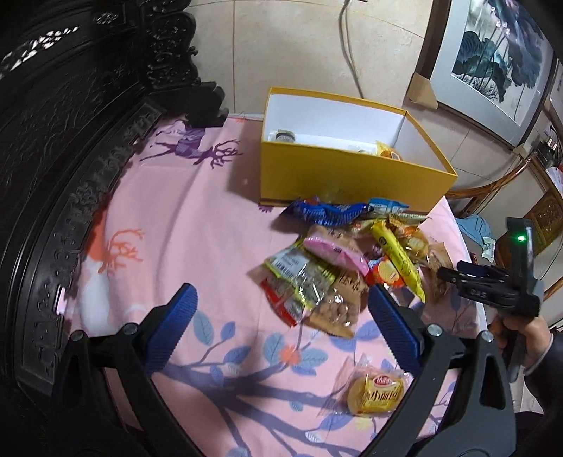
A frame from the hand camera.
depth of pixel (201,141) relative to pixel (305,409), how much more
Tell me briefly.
By about 26.7 cm.
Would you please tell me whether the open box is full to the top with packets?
No, it is mostly empty.
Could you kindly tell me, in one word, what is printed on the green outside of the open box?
Yellow
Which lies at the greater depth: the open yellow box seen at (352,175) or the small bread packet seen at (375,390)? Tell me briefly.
The open yellow box is deeper.
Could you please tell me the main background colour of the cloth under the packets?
The cloth is mainly pink.
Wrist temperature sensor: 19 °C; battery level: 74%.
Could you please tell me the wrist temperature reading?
The wrist temperature reading is 19 °C.
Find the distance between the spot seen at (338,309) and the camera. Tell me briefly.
I'd say 23.8 cm.
